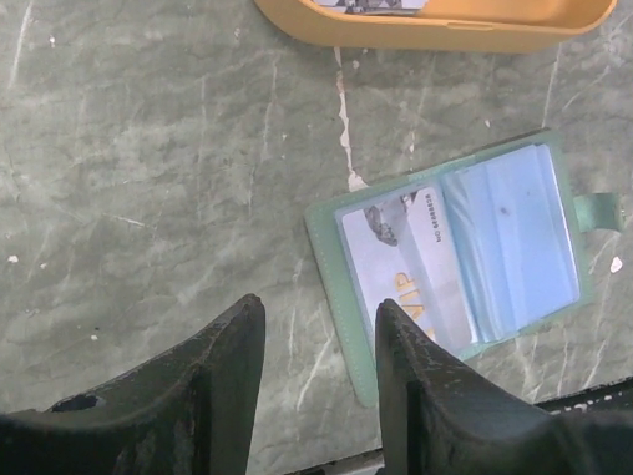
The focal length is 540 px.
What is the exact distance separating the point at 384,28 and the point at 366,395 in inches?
6.81

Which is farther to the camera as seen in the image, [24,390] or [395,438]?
[24,390]

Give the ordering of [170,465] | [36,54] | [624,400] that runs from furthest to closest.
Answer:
[624,400] → [36,54] → [170,465]

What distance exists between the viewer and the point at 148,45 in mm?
235

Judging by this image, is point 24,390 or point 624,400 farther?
point 624,400

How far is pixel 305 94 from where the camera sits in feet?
0.845

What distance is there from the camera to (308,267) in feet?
0.853

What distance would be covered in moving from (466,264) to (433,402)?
0.210m

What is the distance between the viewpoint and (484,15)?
28.4 cm

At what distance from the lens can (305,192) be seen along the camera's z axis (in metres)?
0.259

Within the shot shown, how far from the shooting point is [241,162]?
0.248 meters

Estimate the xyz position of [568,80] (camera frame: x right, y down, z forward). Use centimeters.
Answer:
(14.8, -9.2, 30.8)

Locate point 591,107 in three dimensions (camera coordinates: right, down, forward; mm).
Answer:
(165, -78, 314)

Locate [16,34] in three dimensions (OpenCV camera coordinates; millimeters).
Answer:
(-119, -81, 219)

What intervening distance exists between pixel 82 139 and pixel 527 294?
9.06 inches

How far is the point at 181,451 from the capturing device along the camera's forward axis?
7.4 centimetres

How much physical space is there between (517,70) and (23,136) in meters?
0.248

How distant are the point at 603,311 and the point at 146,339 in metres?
0.264

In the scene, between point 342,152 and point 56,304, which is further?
point 342,152

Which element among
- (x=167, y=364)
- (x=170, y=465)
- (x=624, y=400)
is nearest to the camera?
(x=170, y=465)

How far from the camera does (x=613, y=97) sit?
32.0 cm

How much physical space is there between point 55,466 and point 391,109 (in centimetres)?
24.9

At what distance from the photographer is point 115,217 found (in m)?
0.232
